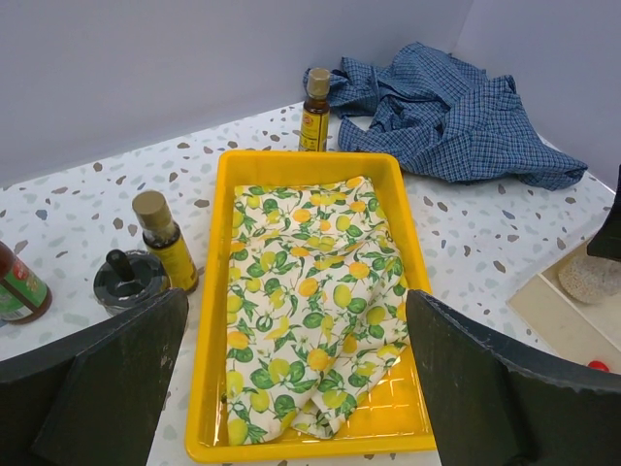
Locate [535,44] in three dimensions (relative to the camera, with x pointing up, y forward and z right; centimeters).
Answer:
(36.2, 70.6, 41.2)

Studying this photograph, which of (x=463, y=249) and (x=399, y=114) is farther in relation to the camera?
(x=399, y=114)

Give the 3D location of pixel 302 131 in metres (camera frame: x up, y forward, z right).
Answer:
(0.152, 0.549, -0.021)

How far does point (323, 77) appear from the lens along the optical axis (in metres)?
0.484

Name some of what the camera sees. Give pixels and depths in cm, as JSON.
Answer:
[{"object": "tray", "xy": [209, 388], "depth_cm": 35.1}]

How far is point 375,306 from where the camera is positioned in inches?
16.94

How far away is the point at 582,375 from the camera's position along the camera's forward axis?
0.070 meters

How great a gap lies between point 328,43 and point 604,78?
474 mm

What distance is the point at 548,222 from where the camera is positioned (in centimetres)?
57.3

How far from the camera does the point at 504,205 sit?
0.587 meters

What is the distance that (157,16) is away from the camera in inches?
19.85

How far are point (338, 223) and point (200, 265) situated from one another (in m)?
0.184

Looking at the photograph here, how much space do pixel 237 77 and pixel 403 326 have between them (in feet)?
1.590

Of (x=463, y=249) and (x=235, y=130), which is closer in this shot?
(x=463, y=249)

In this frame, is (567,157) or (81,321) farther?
(567,157)

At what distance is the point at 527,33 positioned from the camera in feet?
2.331

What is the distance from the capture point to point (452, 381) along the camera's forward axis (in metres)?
0.102

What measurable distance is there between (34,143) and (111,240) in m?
0.203
